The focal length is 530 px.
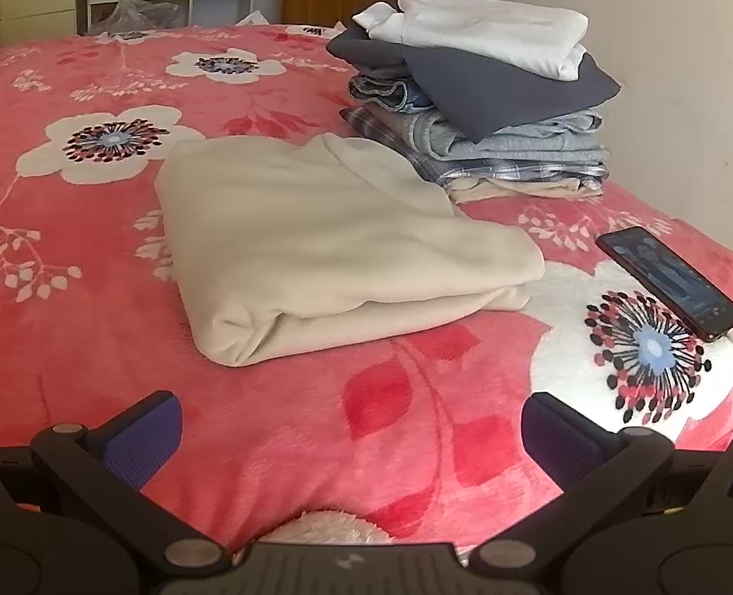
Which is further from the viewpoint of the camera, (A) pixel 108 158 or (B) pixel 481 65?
(A) pixel 108 158

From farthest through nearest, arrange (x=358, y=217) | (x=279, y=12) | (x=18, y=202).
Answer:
(x=279, y=12)
(x=18, y=202)
(x=358, y=217)

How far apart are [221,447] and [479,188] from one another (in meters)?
0.375

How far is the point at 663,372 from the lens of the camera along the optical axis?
36.2cm

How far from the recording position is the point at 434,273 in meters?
0.332

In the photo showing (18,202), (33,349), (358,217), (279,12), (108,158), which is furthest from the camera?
(279,12)

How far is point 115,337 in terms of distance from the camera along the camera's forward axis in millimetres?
312

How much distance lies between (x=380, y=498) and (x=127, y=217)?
1.072ft

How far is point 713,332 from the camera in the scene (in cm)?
38.6

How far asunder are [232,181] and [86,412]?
0.635ft

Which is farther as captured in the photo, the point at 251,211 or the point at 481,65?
the point at 481,65

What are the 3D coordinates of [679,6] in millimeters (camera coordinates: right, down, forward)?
(823, -743, 1055)

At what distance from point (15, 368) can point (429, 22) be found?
494 millimetres

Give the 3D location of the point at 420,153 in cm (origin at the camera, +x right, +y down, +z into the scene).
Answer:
(5.3, -14.1, 51.0)

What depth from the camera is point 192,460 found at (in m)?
0.250

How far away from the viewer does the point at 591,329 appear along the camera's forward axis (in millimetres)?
368

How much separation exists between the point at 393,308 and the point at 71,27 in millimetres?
2223

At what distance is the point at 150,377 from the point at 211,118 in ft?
1.589

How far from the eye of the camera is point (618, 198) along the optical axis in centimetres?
59.1

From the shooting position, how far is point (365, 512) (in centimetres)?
26.6

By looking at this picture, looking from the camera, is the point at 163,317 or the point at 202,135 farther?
the point at 202,135

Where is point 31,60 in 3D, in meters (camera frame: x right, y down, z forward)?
(-0.731, -0.514, 0.916)

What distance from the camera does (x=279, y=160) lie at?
418 mm
